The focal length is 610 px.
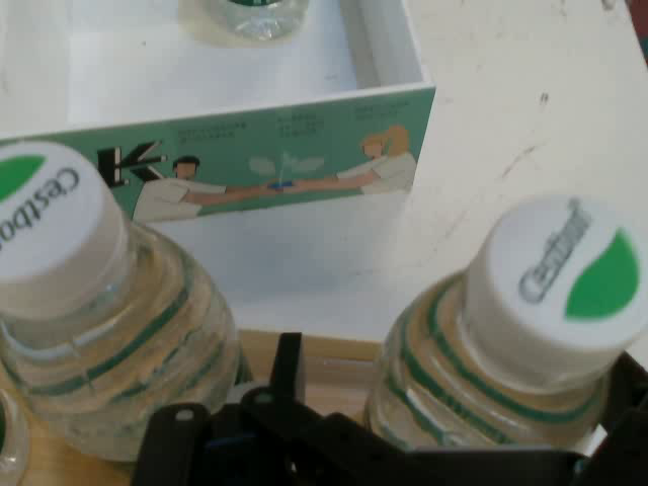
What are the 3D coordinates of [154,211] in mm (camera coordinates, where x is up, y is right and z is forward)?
(17, -91, 330)

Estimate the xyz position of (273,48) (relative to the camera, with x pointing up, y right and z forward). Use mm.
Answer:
(124, -32, 393)

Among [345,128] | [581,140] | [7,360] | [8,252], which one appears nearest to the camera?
[8,252]

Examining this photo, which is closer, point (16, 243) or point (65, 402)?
point (16, 243)

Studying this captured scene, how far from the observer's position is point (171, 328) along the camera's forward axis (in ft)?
0.486

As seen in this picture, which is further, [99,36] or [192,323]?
[99,36]

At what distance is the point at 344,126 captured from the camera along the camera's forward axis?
290 millimetres

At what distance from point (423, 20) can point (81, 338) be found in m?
0.342

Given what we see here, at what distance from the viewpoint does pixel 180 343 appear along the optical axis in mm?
151

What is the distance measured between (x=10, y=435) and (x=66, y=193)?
0.607 ft

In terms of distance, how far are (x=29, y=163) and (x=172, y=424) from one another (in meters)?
0.057

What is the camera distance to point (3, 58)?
11.41 inches

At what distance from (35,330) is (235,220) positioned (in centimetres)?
21.4

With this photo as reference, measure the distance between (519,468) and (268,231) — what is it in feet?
0.785

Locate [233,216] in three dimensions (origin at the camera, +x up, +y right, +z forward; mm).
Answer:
(15, -50, 338)

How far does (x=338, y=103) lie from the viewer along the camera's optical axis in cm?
27.5

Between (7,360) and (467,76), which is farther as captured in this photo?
(467,76)

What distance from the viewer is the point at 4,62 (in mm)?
291

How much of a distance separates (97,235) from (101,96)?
0.289 meters

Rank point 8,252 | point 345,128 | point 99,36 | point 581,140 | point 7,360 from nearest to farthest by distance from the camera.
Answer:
point 8,252 → point 7,360 → point 345,128 → point 581,140 → point 99,36

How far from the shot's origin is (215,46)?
15.49 inches

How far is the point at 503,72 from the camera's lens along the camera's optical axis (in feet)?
1.264

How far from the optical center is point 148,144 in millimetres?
282
